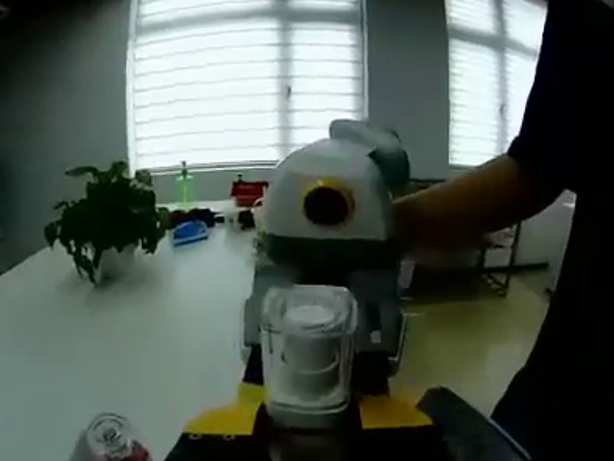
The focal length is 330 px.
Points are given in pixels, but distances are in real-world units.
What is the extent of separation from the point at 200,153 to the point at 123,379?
205.3 cm

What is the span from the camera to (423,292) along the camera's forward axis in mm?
2350

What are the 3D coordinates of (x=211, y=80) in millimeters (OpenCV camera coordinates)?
(-687, -1093, 2133)

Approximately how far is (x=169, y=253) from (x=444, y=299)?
6.367 feet

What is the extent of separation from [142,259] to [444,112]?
2298mm

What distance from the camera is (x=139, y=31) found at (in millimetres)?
1943

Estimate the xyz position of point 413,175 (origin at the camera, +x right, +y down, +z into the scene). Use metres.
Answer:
(0.817, -0.430, 2.412)

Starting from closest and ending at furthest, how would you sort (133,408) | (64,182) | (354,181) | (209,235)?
(354,181), (133,408), (209,235), (64,182)

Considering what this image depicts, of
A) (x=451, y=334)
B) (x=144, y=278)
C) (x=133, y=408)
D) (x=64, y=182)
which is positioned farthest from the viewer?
(x=64, y=182)

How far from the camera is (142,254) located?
1052mm

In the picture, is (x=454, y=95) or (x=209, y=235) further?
(x=454, y=95)

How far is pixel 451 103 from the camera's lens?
2.27 meters

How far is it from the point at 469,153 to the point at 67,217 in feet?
8.72

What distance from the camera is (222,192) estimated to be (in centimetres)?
235.4

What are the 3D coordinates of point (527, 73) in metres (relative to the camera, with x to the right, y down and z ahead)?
(1.949, -1.422, 2.193)

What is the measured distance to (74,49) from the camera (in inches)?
72.75

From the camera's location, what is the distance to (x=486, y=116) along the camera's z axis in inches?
90.86

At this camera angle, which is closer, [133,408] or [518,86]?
[133,408]

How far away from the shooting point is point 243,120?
7.382 ft

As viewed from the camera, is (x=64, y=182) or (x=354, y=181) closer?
(x=354, y=181)

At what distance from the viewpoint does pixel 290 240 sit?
0.600 ft

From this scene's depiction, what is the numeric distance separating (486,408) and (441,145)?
1.90 m

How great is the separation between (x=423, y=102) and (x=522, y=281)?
1.75m
